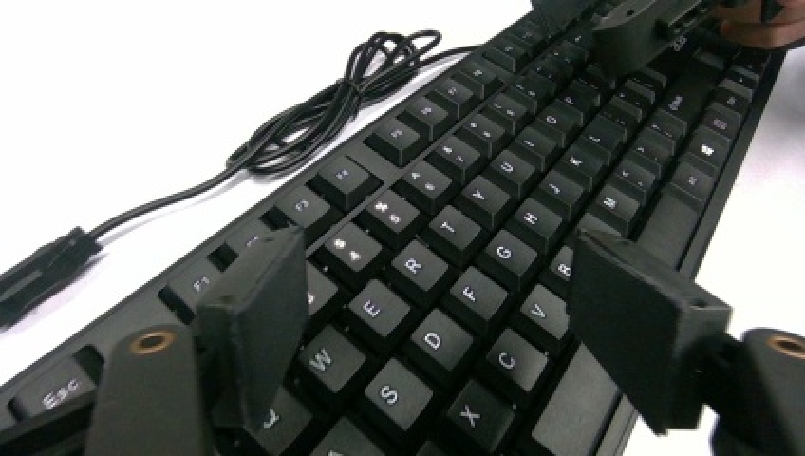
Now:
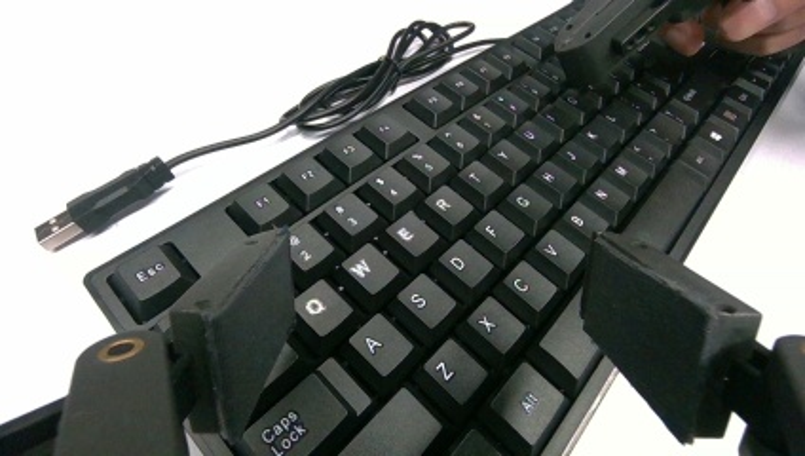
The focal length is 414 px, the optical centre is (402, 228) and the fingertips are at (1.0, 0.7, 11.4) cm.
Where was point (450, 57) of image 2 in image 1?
[416, 73]
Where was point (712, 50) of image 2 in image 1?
[695, 48]
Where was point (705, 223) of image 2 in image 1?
[699, 263]
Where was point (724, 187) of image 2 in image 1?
[718, 211]
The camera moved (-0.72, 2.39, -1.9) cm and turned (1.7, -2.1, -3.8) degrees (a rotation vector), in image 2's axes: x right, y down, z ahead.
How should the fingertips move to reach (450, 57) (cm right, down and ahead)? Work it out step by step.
Match in image 1: (416, 73)
Lens distortion: small
With the camera's turn undone = (416, 73) rotated by (-1.7, 2.1, 3.8) degrees = (441, 88)
Parallax in y = 88 - 57 = 31 px
Pixels from centre = 88 - 228 = -140 px
Depth = (focal length · move down - pixels from centre · move ahead) / parallax = (414 · 2.39 - (-140) · (-1.9)) / 31 = (989.46 - 266) / 31 = 723.46 / 31 = 23.3 cm
Right of the camera = (x - centre x) · depth / focal length = (450 - 402) · 23.3 / 414 = 2.7 cm
Down from the camera = (y - centre y) · depth / focal length = (57 - 228) · 23.3 / 414 = -9.6 cm
From the fingertips = (right, down, depth) - fingertips = (2.7, -9.6, 23.3) - (1.0, 0.7, 11.4) = (1.7, -10.3, 11.9) cm
Is that point where the fingertips would close? no
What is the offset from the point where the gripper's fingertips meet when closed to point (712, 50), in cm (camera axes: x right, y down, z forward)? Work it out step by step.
Match in image 1: (695, 48)
Lens distortion: small
With the camera's turn undone = (695, 48) rotated by (-1.7, 2.1, 3.8) degrees = (726, 78)
Parallax in y = 78 - 50 = 28 px
Pixels from centre = 78 - 228 = -150 px
Depth = (focal length · move down - pixels from centre · move ahead) / parallax = (414 · 2.39 - (-150) · (-1.9)) / 28 = (989.46 - 285) / 28 = 704.46 / 28 = 25.2 cm
Right of the camera ≈ 19.2 cm
Down from the camera ≈ -10.9 cm
From the fingertips = (right, down, depth) - fingertips = (19.2, -10.9, 25.2) - (1.0, 0.7, 11.4) = (18.2, -11.6, 13.8) cm
Is that point where the fingertips would close? no
